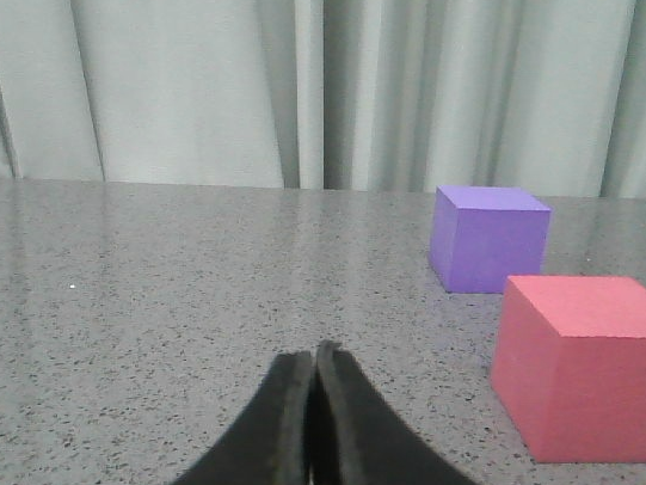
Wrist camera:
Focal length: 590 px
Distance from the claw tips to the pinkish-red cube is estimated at 15.6 centimeters.
